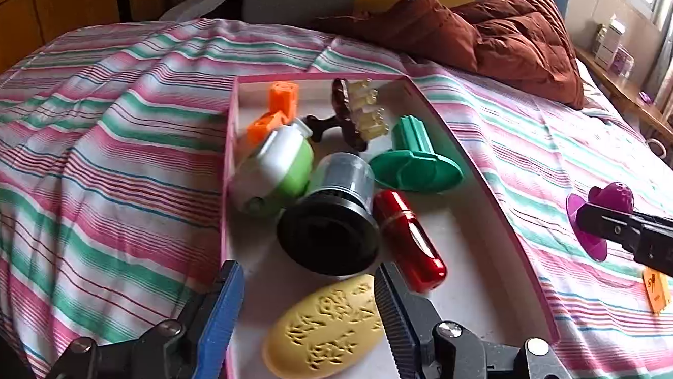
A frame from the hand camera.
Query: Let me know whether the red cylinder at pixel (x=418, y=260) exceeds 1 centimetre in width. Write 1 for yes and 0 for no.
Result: 1
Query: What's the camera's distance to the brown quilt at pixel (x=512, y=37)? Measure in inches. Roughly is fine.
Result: Somewhere near 17 inches.
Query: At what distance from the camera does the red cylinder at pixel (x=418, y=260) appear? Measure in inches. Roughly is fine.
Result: Its depth is about 7 inches.
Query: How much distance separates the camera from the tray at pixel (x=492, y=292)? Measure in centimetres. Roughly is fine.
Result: Depth: 18 centimetres.
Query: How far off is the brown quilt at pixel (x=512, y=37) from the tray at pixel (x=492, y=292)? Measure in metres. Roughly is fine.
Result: About 0.48 metres, straight-line.
